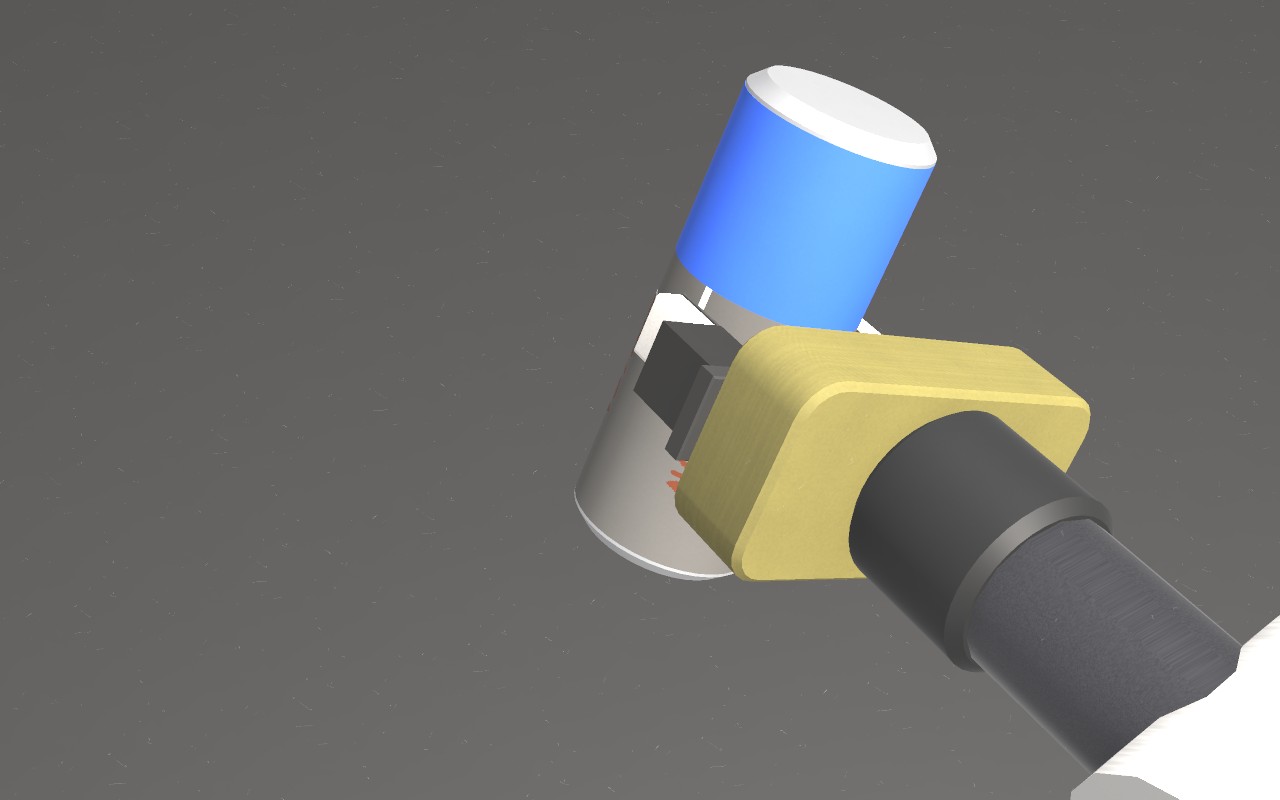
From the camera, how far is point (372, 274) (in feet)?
6.052

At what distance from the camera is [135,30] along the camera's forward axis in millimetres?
2082

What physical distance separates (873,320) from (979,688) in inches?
16.89

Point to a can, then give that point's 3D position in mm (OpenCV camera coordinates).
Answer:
[756,266], at (29, -34, 457)

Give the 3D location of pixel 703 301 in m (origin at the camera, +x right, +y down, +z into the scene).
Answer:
(0.016, -0.025, 0.466)

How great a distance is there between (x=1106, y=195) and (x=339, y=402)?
84.8 centimetres

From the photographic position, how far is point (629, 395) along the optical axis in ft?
1.600

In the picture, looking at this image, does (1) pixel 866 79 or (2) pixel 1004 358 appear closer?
(2) pixel 1004 358

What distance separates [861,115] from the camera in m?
0.459

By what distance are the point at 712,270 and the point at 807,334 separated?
50mm

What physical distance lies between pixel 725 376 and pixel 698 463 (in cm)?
2.1

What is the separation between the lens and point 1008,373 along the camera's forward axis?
0.451 metres

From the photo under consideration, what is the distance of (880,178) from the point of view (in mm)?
447

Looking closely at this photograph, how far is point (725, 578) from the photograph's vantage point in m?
1.618

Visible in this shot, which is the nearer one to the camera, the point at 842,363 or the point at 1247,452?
the point at 842,363

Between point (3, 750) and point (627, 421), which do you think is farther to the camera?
point (3, 750)

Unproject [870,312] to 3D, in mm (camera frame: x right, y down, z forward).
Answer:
(232, -88, 1833)

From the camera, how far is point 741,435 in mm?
415
